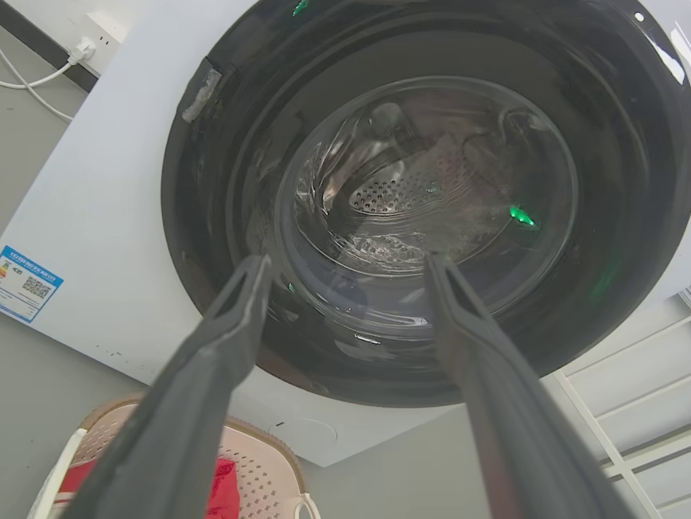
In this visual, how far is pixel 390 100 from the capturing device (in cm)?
34.6

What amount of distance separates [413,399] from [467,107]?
0.363 m

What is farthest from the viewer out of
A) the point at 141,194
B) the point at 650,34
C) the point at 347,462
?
the point at 347,462

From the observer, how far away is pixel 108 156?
1.194 feet

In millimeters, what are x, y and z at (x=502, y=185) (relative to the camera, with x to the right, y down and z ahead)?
(170, -80, 416)

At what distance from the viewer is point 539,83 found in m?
0.308

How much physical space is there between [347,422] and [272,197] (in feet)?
1.395

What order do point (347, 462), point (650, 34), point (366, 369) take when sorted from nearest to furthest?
point (650, 34)
point (366, 369)
point (347, 462)

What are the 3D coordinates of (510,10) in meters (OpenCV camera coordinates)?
(0.121, -0.182, 0.270)

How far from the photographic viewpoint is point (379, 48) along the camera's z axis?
294mm

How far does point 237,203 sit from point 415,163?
189mm

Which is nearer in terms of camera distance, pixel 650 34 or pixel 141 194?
pixel 650 34

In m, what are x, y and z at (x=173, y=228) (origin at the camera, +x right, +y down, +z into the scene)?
(-0.163, -0.030, 0.372)

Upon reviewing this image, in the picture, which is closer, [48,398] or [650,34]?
[650,34]

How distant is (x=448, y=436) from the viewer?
1121 millimetres

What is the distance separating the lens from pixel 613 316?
1.375 ft

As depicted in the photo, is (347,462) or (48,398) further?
(347,462)

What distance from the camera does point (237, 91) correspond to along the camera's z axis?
301mm

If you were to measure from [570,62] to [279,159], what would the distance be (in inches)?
10.06

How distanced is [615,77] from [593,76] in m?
0.018

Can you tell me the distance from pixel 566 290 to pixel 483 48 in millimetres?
274

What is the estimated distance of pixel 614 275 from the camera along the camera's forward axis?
0.397 meters

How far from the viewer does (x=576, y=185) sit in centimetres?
36.0
